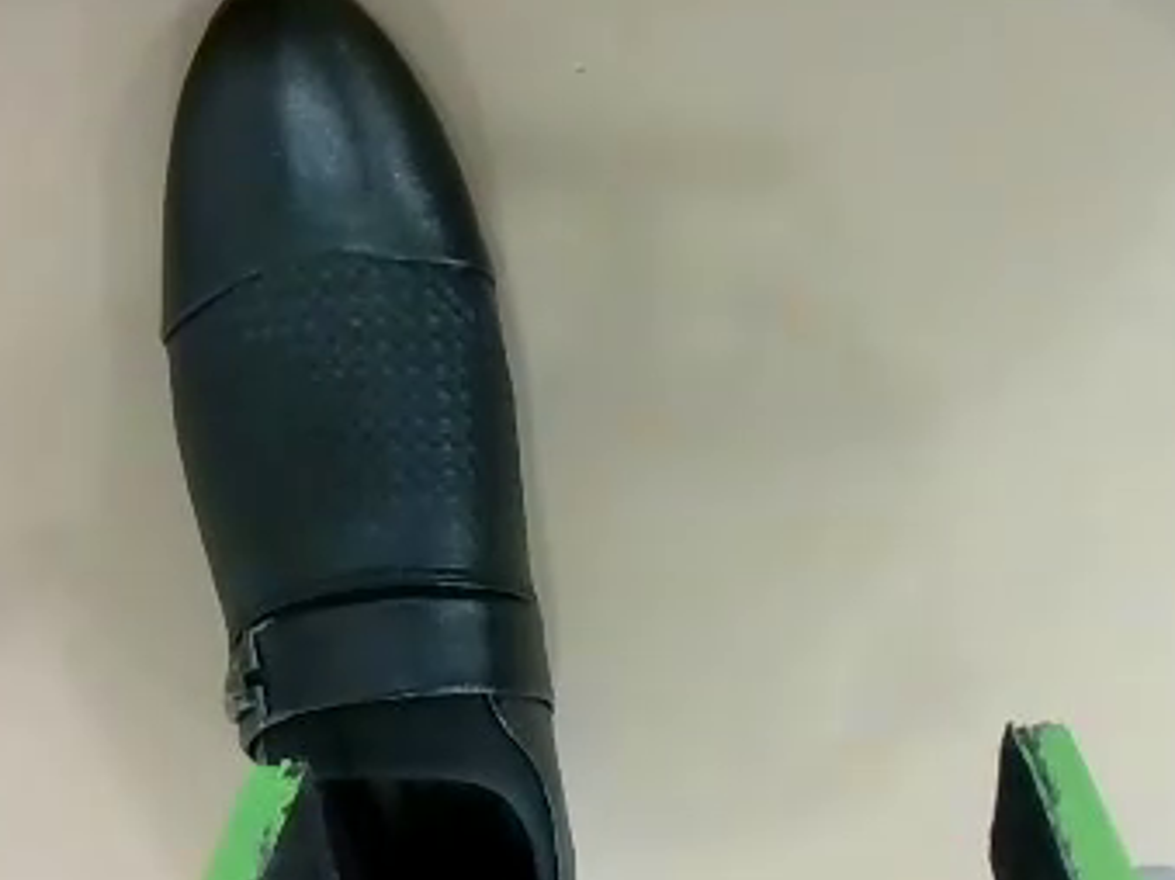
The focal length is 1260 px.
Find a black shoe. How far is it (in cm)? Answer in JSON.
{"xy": [327, 271], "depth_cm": 27.5}
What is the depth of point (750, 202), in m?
0.32
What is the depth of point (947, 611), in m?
0.37
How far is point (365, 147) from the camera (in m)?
0.27
